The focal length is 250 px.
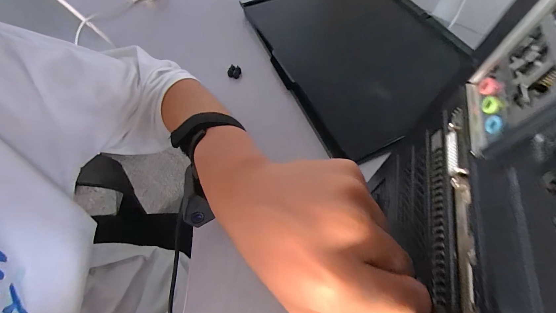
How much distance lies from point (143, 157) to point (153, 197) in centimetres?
22.1

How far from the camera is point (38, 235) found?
26.2 cm

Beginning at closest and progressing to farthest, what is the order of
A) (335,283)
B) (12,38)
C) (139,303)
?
(335,283), (12,38), (139,303)

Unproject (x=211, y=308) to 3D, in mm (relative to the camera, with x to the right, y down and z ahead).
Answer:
(-68, 157, 259)

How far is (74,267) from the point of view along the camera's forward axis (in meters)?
0.294

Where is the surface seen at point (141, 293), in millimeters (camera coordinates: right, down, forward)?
(-218, 219, 403)

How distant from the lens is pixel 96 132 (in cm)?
25.9

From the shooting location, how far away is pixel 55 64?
0.218m

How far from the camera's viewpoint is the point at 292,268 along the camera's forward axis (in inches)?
4.48

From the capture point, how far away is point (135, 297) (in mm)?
395

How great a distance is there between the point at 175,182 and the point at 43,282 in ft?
2.889

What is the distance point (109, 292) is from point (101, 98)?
30.6 centimetres

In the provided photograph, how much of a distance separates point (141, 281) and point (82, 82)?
33.1 centimetres

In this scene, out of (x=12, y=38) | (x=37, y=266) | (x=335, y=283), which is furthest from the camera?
(x=37, y=266)

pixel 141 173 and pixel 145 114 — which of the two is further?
pixel 141 173

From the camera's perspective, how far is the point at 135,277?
41.3 cm

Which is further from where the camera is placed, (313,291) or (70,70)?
(70,70)

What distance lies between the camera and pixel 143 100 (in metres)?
0.276

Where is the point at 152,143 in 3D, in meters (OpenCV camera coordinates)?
(-0.164, -0.018, 0.329)

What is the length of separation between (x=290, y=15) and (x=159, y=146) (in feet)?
1.327

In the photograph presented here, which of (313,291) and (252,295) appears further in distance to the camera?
(252,295)

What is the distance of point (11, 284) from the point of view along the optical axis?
23.8 centimetres
